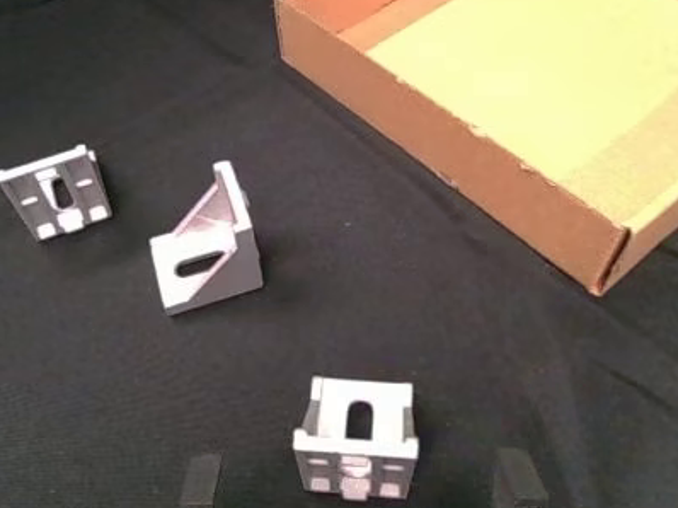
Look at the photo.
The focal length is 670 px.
Question: how wide the bracket at (58,191) is, in cm? Round it.
Answer: 3 centimeters wide.

Question: Depth-wise, which is further back, the bracket at (58,191) or the box?
Answer: The box, I'd say.

